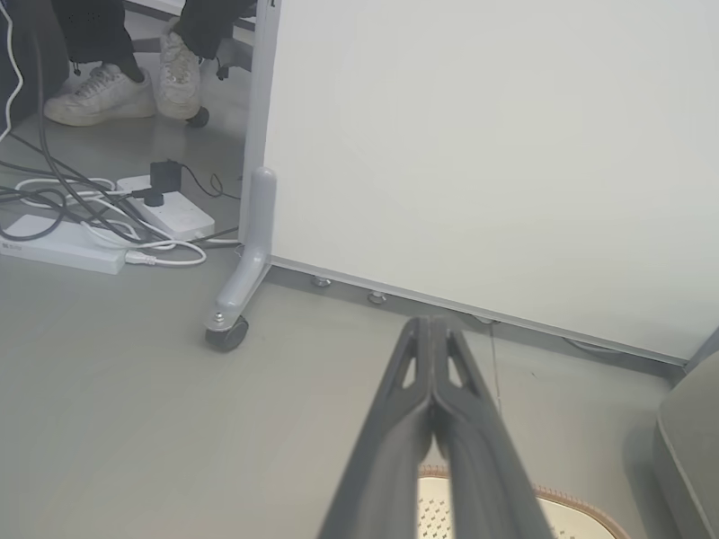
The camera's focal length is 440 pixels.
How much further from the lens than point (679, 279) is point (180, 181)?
33.2 centimeters
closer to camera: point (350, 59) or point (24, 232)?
Point (350, 59)
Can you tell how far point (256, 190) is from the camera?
78.0 centimeters
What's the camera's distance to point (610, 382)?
86.1 centimeters
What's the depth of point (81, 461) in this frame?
57.4 centimeters
